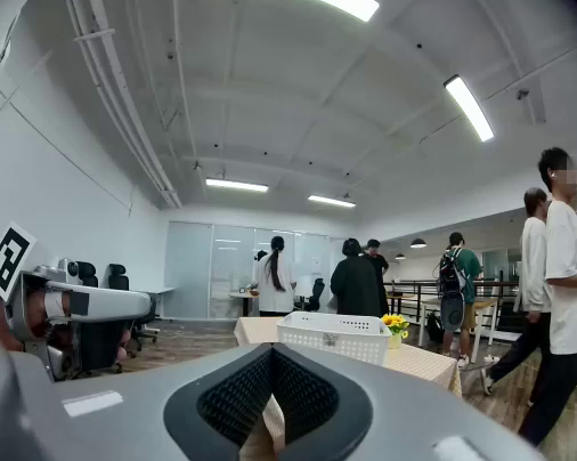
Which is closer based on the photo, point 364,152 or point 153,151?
point 153,151

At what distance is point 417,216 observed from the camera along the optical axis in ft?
11.626

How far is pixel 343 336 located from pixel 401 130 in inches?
147.63

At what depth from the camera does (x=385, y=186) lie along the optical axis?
14.613ft

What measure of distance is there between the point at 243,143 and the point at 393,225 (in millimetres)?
4019

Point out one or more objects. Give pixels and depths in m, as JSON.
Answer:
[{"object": "basket", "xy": [333, 338], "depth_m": 0.409}]

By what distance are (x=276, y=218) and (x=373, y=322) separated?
13.369 feet

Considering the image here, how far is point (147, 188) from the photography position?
2.780m

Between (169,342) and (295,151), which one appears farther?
(295,151)

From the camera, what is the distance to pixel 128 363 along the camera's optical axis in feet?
3.416

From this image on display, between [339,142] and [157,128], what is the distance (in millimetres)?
3366

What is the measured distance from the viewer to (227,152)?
11.156 ft

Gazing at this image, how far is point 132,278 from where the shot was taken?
214.9 cm

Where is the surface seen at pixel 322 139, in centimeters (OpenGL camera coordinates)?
(66.6, 177.4, -321.9)

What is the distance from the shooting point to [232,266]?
3795 mm

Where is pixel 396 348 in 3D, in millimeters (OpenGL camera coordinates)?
(574, -587, -693)

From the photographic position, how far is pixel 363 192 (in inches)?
178.28

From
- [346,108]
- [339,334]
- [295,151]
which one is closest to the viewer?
[339,334]
